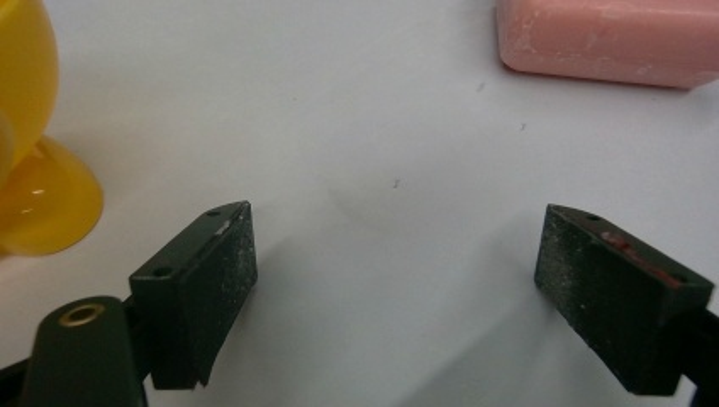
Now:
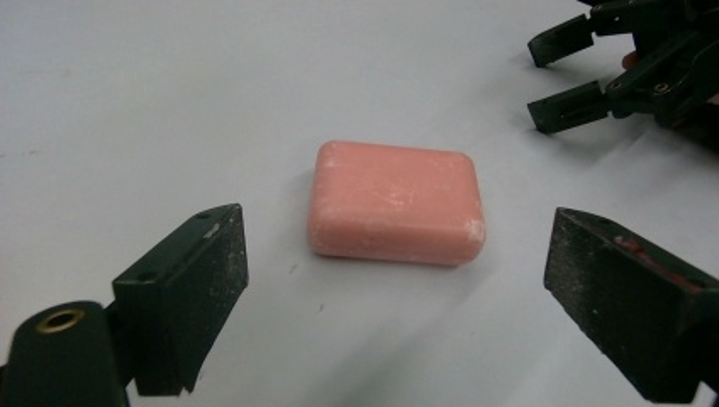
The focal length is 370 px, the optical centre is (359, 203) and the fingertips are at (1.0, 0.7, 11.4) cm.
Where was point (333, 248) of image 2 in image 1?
[540, 54]
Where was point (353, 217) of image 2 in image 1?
[584, 1]
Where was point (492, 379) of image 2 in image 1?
out of view
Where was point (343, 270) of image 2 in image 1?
[541, 90]
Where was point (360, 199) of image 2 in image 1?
out of view
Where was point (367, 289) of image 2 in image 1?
[575, 109]
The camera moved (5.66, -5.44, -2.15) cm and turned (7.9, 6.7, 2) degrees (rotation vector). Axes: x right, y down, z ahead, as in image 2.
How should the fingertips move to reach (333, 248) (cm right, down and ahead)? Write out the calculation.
Same point in image 1: (540, 54)
Lens distortion: small
With the camera's turn undone = (540, 54) rotated by (-7.9, -6.7, -2) degrees = (479, 111)
Disparity in x = 479 - 333 = 146 px
Pixels from centre = 479 - 359 = 120 px
Depth = (focal length * move right - pixels from centre * move ahead) / disparity = (370 * 5.66 - 120 * (-2.15)) / 146 = (2094.2 - (-258)) / 146 = 2352.2 / 146 = 16.1 cm
Right of the camera = (x - centre x) * depth / focal length = (333 - 359) * 16.1 / 370 = -1.1 cm
Down from the camera = (y - centre y) * depth / focal length = (248 - 203) * 16.1 / 370 = 2.0 cm
Offset = (right, down, depth) - fingertips = (-1.1, 2.0, 16.1) - (1.0, 0.7, 11.4) = (-2.1, 1.3, 4.7) cm
If I closed now, would that point be between the fingertips? no
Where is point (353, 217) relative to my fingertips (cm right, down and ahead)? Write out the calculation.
Same point in image 1: (584, 1)
Lens distortion: small
With the camera's turn undone = (584, 1) rotated by (-7.9, -6.7, -2) degrees = (512, 66)
Disparity in x = 512 - 353 = 159 px
Pixels from centre = 512 - 359 = 153 px
Depth = (focal length * move right - pixels from centre * move ahead) / disparity = (370 * 5.66 - 153 * (-2.15)) / 159 = (2094.2 - (-328.95)) / 159 = 2423.15 / 159 = 15.2 cm
Right of the camera = (x - centre x) * depth / focal length = (353 - 359) * 15.2 / 370 = -0.2 cm
Down from the camera = (y - centre y) * depth / focal length = (217 - 203) * 15.2 / 370 = 0.6 cm
Offset = (right, down, depth) - fingertips = (-0.2, 0.6, 15.2) - (1.0, 0.7, 11.4) = (-1.2, -0.1, 3.8) cm
If I closed now, would that point be between the fingertips? no
